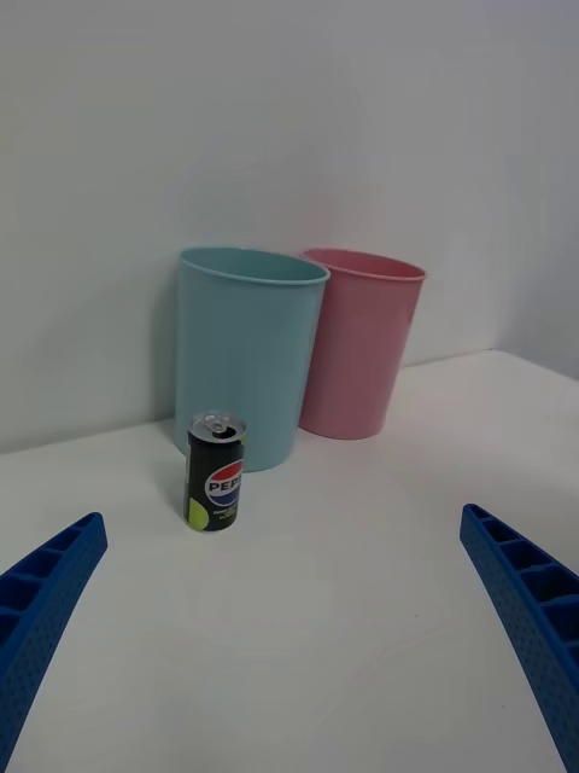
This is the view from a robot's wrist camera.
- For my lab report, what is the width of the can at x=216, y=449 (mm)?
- 51 mm
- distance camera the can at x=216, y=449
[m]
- 0.404 m
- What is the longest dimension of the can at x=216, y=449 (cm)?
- 11.0 cm
